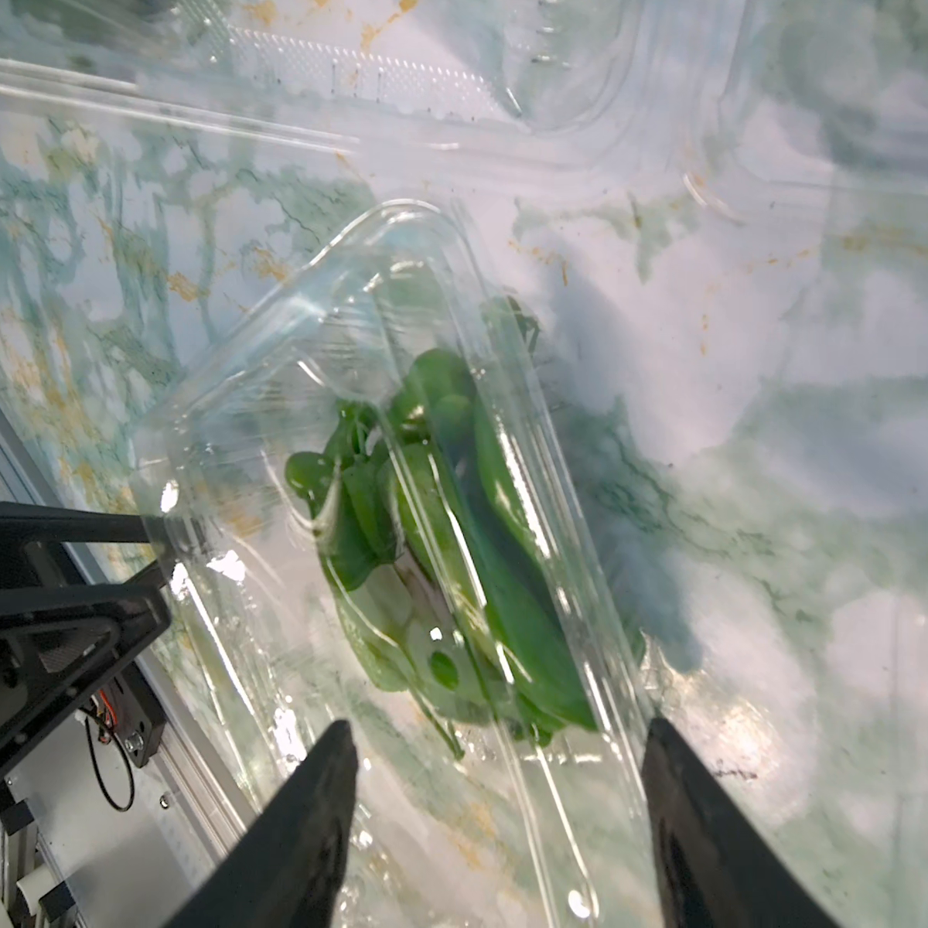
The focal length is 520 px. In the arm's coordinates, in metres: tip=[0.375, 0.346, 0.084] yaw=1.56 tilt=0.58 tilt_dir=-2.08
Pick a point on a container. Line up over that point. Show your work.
Container: pixel (406, 607)
Going straight down, the gripper lands at: (599, 597)
Offset right in the picture ≈ -0.047 m
Offset up in the picture ≈ -0.002 m
Picture right, in the arm's axes = (cos(yaw), sin(yaw)) = (cos(1.56), sin(1.56)) = (0.011, 1.000)
Picture up, in the arm's axes = (-sin(yaw), cos(yaw)) = (-1.000, 0.011)
Move = offset right * picture right + offset up * picture up = -0.047 * (0.011, 1.000) + (-0.002) * (-1.000, 0.011) = (0.001, -0.047) m
Target = tip + move = (0.375, 0.346) + (0.001, -0.047) = (0.376, 0.299) m
Length of the move = sqrt(0.001^2 + (-0.047)^2) = 0.047 m
Lined up before the move (within 0.02 m)? 0.047 >= 0.02, so no
